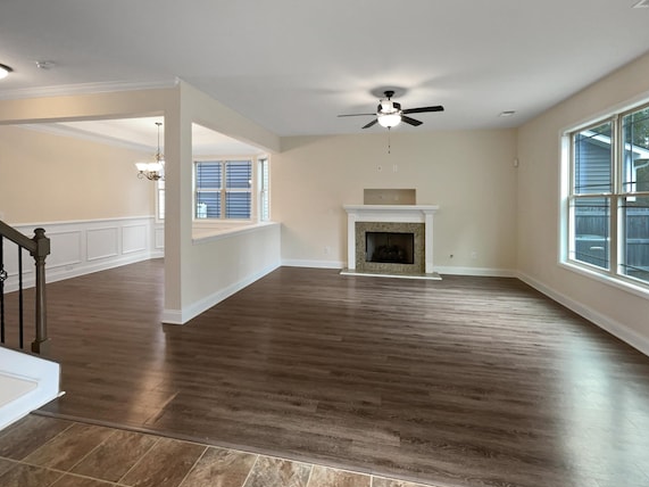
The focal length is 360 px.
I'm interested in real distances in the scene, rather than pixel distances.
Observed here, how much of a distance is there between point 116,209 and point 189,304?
4540mm

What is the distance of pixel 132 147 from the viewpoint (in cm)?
769

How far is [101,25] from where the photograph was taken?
281 centimetres

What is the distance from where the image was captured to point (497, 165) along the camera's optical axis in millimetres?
6607

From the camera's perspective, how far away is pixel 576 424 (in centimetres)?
211

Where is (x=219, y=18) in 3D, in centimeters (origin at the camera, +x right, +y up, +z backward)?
(-78, 169, -270)

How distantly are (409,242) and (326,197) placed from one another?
75.9 inches

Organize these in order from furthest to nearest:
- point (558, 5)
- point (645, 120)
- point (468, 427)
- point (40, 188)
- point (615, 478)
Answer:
point (40, 188) > point (645, 120) > point (558, 5) > point (468, 427) > point (615, 478)

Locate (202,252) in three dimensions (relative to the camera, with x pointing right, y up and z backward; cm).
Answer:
(-153, -11, -449)

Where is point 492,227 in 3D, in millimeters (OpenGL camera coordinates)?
(3182, 311, -6697)

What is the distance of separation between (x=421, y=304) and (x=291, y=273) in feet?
9.12

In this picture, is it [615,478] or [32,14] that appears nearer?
[615,478]

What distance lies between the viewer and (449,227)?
6.88m

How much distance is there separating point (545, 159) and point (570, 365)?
3571 millimetres

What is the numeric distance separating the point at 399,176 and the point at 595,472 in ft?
19.2

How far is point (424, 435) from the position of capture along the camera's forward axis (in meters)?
2.03

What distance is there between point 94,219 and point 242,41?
5.45m

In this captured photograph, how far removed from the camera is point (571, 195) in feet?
15.6

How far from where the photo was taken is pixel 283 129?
21.8 ft

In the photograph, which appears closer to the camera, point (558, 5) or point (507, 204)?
point (558, 5)

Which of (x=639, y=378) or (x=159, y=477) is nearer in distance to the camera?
(x=159, y=477)

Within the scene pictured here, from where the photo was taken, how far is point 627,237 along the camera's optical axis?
368 cm

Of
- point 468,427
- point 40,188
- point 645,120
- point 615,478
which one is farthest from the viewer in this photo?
point 40,188
